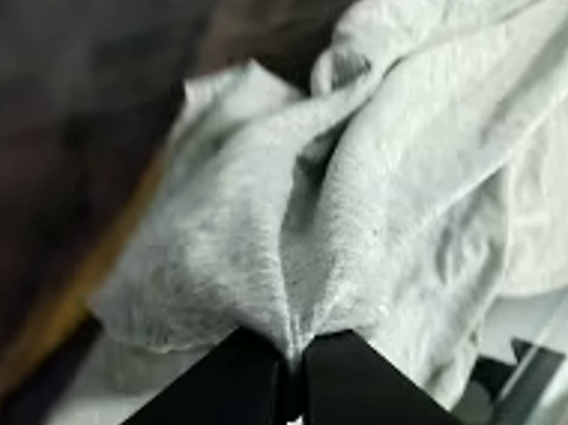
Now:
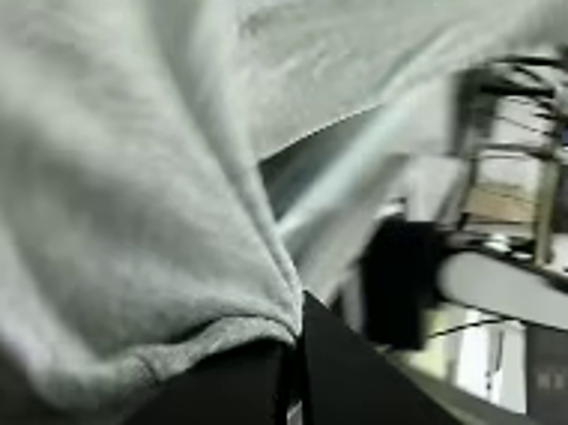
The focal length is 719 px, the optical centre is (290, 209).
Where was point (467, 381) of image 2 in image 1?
out of view
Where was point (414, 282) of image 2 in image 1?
out of view
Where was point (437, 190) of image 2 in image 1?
out of view
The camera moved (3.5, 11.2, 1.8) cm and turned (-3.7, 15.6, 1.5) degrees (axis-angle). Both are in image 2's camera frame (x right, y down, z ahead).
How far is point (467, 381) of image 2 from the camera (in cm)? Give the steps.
In image 1: out of view, so can't triangulate
Depth ≈ 157.6 cm
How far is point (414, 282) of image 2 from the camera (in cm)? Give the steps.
In image 1: out of view, so can't triangulate
Depth ≈ 72.7 cm
